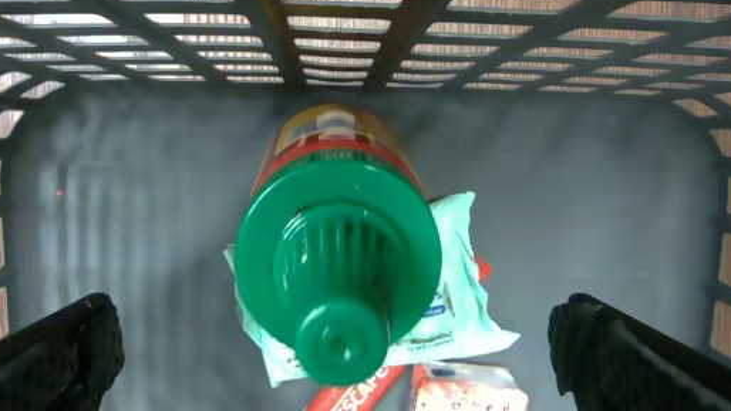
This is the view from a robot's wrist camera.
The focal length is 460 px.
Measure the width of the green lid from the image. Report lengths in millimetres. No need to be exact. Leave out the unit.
38
